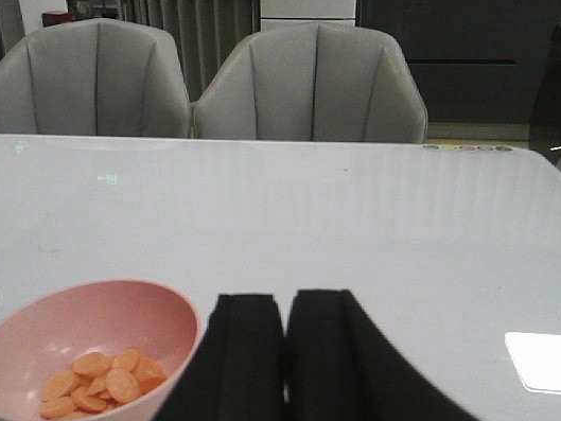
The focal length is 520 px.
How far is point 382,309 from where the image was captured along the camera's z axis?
44.4 centimetres

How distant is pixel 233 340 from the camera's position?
0.092 m

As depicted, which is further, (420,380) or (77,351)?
(77,351)

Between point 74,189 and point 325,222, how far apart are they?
340 millimetres

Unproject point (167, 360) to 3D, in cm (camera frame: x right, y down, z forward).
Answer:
(-7.9, 10.3, 36.6)

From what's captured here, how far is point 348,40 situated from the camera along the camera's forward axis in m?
1.091

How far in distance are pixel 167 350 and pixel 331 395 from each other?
0.306 meters

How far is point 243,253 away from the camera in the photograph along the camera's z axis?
53.0 cm

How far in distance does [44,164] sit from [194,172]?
23.2 cm

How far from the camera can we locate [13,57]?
1.124 metres

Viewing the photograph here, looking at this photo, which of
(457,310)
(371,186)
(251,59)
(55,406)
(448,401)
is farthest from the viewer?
(251,59)

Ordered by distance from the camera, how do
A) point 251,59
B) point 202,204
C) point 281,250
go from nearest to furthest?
point 281,250 < point 202,204 < point 251,59

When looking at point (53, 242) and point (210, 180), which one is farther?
point (210, 180)

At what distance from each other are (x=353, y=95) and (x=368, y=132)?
3.31 inches

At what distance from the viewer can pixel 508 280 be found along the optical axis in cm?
48.2

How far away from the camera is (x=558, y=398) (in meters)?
0.353

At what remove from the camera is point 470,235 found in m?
0.560

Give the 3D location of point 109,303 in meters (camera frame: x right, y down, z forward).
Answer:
(-0.121, 0.066, 0.373)

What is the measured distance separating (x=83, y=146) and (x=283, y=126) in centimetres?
44.3

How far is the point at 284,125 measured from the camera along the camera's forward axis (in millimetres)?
1136

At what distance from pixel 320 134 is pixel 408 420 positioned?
1089mm

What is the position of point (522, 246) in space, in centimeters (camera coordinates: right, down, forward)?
(24.8, 3.7, 54.0)

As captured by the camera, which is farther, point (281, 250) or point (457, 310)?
point (281, 250)
